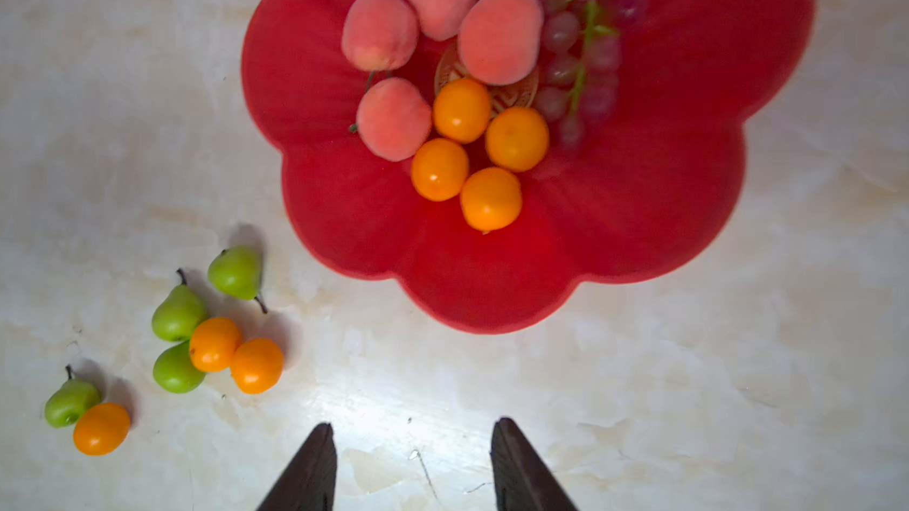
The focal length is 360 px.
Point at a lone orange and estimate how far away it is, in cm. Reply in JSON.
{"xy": [102, 428], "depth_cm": 26.0}
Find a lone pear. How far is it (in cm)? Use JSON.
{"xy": [70, 401], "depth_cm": 26.8}
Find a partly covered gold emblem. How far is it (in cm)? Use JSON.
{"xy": [504, 94], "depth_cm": 20.9}
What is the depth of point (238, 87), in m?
0.256
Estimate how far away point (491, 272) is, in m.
0.186
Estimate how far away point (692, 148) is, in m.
0.160
